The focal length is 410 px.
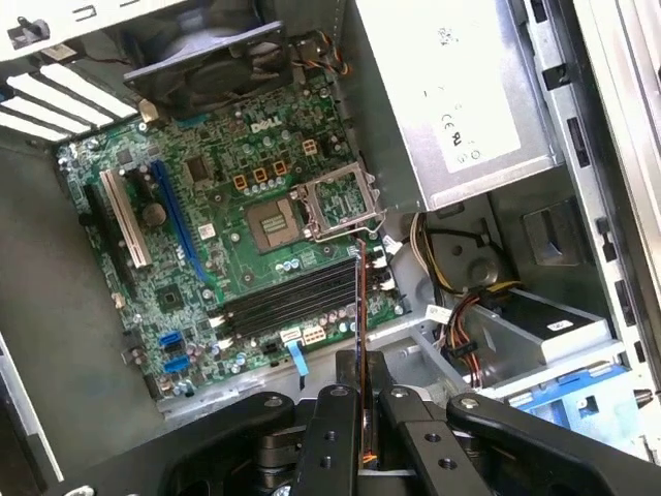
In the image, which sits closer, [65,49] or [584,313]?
[65,49]

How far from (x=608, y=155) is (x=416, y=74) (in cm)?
10.9

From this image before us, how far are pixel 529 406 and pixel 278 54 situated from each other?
0.827 ft

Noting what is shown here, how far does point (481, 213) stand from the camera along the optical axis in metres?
0.38

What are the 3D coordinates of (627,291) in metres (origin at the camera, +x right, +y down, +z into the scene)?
(0.163, 0.022, 0.223)

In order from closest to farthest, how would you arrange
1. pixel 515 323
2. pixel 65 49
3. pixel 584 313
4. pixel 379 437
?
pixel 379 437, pixel 65 49, pixel 584 313, pixel 515 323

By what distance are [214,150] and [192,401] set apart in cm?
23.2

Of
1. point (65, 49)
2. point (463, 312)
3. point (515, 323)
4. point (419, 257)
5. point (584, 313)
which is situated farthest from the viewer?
point (419, 257)

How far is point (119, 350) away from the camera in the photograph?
0.35m

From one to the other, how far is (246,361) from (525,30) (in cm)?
32.2

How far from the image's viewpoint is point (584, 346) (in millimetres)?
232

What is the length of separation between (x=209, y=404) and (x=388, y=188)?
25.6cm

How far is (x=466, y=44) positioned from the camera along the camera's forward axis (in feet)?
0.71

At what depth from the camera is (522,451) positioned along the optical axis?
9.2cm

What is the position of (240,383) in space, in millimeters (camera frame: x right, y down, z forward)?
(-86, 124, 384)

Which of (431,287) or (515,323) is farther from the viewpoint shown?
(431,287)

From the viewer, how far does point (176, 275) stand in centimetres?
36.3

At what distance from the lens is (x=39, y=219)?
1.017 feet

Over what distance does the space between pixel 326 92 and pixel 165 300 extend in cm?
23.2

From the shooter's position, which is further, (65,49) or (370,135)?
(370,135)

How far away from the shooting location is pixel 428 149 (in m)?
0.22

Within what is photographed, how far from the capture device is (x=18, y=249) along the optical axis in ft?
0.91

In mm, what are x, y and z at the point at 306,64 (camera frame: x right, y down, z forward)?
(-20, -148, 319)
